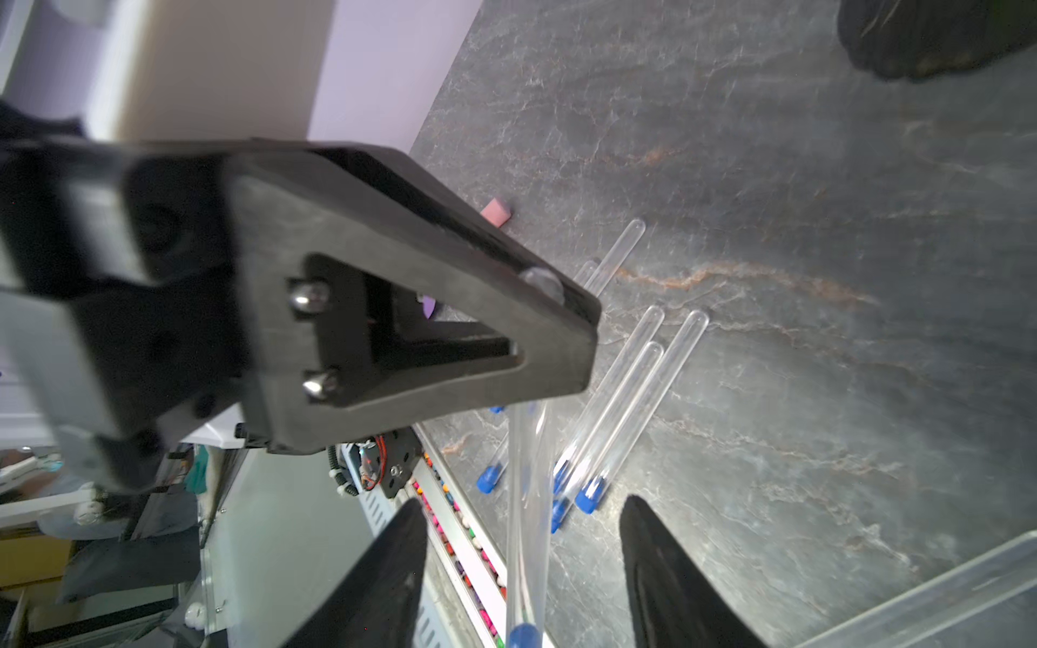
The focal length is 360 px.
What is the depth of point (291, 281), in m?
0.071
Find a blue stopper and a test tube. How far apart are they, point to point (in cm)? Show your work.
Blue stopper: at (491, 476), depth ≈ 32.9 cm
Test tube: at (639, 412), depth ≈ 27.1 cm
Gap in the image plane ≈ 13.3 cm
Depth gap = 32.9 − 27.1 = 5.8 cm
Total distance = √(gap in the image plane² + depth gap²) = √(13.3² + 5.8²) = 14.5 cm
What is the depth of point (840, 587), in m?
0.190
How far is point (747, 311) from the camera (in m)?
0.244
